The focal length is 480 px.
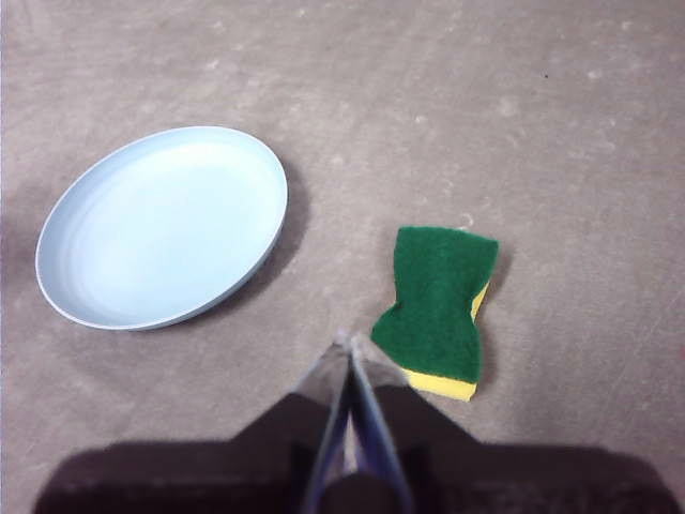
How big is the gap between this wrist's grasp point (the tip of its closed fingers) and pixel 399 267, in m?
0.186

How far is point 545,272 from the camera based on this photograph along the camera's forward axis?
33.0cm

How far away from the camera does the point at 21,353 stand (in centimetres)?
35.4

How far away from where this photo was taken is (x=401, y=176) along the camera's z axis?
402 mm

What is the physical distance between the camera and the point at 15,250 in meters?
0.416

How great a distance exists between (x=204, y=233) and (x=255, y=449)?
349 millimetres

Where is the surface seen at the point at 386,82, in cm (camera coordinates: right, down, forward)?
(3.5, -17.0, 47.6)

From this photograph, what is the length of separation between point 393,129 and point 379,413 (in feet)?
1.239

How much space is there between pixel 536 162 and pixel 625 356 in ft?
0.549

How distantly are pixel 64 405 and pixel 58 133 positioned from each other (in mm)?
310

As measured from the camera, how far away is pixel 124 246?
391 mm

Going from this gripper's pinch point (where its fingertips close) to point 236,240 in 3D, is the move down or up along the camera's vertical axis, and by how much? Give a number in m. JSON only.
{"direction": "up", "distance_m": 0.038}

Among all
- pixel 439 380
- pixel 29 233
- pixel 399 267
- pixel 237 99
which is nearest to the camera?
pixel 439 380

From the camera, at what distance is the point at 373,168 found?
412 millimetres

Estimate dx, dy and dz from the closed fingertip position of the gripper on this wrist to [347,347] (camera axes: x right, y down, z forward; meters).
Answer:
(-0.001, -0.002, -0.011)

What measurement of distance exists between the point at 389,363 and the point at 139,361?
0.279 meters

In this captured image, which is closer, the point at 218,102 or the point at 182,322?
the point at 182,322

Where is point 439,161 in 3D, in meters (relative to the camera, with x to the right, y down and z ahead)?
(0.074, -0.079, 0.405)

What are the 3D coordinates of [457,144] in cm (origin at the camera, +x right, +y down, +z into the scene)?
(9.1, -9.6, 41.3)

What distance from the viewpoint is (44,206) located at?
0.443 m

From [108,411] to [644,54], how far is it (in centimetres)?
53.1

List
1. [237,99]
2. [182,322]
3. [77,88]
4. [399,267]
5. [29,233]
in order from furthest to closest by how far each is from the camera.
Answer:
[77,88], [237,99], [29,233], [182,322], [399,267]

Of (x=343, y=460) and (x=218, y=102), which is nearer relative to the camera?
(x=343, y=460)

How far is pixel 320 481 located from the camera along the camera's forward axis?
0.270 feet

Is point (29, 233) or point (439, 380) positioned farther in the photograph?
point (29, 233)

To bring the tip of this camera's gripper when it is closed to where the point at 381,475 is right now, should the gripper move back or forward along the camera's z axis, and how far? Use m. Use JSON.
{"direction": "back", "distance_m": 0.047}

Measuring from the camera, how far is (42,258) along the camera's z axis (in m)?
0.368
